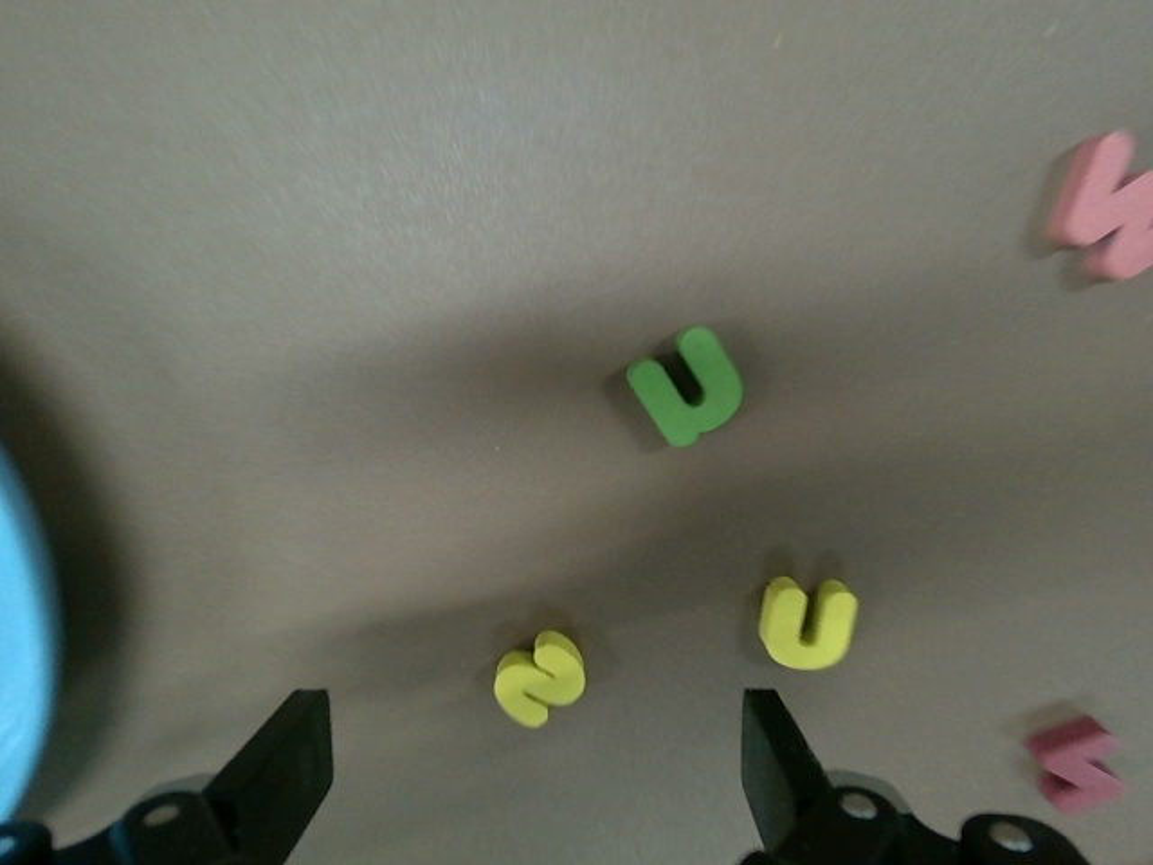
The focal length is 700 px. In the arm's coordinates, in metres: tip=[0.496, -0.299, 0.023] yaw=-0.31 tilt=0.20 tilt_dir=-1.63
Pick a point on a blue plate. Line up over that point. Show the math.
Blue plate: at (29, 617)
Going straight down, the gripper lands at: (538, 652)
Offset right in the picture ≈ -0.111 m
Offset up in the picture ≈ 0.028 m
Picture right, in the arm's axes = (cos(yaw), sin(yaw)) = (cos(-0.31), sin(-0.31)) = (0.952, -0.305)
Picture up, in the arm's axes = (-sin(yaw), cos(yaw)) = (0.305, 0.952)
Move = offset right × picture right + offset up × picture up = -0.111 × (0.952, -0.305) + 0.028 × (0.305, 0.952) = (-0.097, 0.061) m
Goal = tip + move = (0.496, -0.299) + (-0.097, 0.061) = (0.399, -0.238) m
Distance to move = √((-0.097)² + 0.061²) = 0.115 m
Lined up before the move (within 0.02 m)? 0.115 ≥ 0.02, so no
